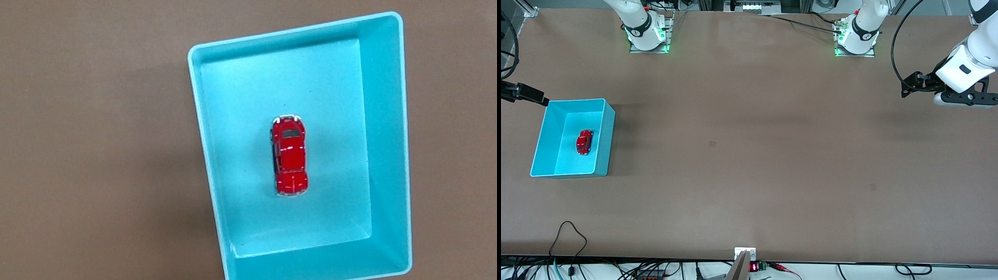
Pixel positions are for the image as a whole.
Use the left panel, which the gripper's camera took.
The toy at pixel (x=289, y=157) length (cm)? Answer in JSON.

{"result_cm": 11}

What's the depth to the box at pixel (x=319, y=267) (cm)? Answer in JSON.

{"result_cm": 53}

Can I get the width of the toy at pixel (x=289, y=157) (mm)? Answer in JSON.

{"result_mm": 44}

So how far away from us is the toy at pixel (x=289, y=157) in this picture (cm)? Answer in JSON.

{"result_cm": 52}

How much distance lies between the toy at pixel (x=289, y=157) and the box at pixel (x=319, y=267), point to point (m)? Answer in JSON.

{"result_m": 0.16}

